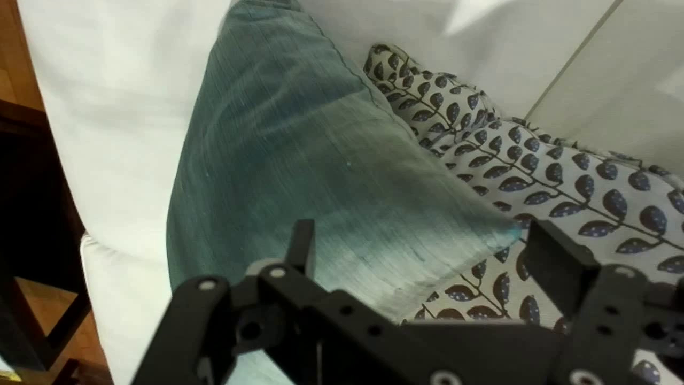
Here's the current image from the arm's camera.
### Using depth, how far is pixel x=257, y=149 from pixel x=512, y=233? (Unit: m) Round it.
0.18 m.

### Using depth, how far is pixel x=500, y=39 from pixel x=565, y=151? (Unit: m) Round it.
0.18 m.

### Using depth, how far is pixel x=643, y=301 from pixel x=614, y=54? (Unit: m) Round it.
0.40 m.

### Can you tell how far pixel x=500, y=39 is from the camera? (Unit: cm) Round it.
42 cm.

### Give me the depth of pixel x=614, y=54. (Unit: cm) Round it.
40 cm.

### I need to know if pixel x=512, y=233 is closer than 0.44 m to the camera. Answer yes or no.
Yes.

